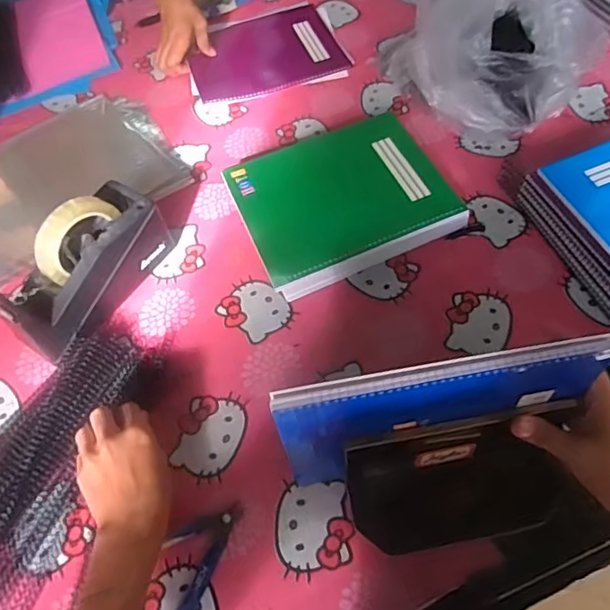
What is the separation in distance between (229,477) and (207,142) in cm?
49.3

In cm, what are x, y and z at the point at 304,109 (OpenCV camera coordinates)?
(0.0, -30.1, 83.5)

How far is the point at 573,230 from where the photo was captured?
0.63m

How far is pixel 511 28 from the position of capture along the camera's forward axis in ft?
2.68

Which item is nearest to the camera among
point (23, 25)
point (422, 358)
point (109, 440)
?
point (109, 440)

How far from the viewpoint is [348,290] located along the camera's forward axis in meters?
0.67

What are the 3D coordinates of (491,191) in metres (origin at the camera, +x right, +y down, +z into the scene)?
(0.249, -0.153, 0.727)

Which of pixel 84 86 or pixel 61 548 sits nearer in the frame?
pixel 61 548

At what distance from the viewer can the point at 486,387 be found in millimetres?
461

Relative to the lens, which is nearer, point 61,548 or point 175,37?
point 61,548

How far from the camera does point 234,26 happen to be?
971mm

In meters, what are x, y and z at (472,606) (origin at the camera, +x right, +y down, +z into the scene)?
(0.161, 0.288, 0.548)

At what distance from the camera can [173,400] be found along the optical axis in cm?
61.7

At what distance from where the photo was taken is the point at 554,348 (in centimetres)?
39.4

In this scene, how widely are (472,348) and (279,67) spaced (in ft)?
1.93

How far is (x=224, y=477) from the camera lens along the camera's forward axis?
0.57 metres

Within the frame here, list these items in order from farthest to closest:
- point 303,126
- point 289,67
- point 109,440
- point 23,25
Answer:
point 23,25, point 289,67, point 303,126, point 109,440

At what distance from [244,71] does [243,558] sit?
75.7 centimetres

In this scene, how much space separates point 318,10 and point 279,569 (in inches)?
35.01

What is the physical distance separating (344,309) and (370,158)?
8.35 inches

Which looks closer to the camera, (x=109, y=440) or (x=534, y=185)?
(x=109, y=440)

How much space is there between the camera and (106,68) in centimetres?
93.7
